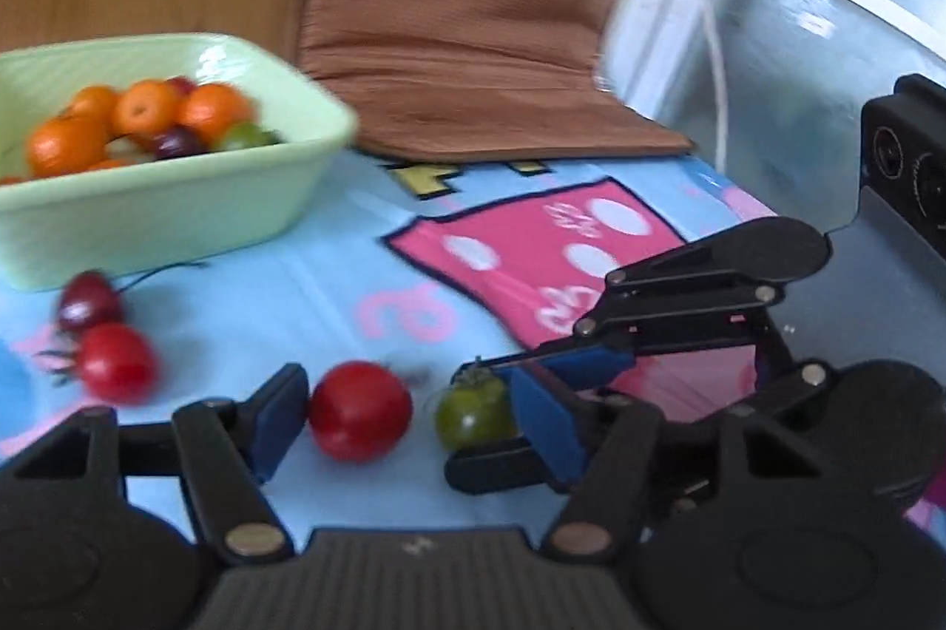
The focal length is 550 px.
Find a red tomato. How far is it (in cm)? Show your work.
Position in the image: (360, 410)
Endpoints: (318, 384), (398, 441)
Apparent span = √((398 - 318)² + (441 - 384)²) = 98 px
True span ≈ 2.7 cm
Depth = focal length × true span / apparent span = 550 × 2.7 / 98 = 15.2 cm
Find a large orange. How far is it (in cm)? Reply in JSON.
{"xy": [217, 106], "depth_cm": 25.7}
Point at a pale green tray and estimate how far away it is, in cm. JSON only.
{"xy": [154, 214], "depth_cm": 17.6}
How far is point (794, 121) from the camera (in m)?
0.49
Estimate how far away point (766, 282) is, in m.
0.16
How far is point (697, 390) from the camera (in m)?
0.21
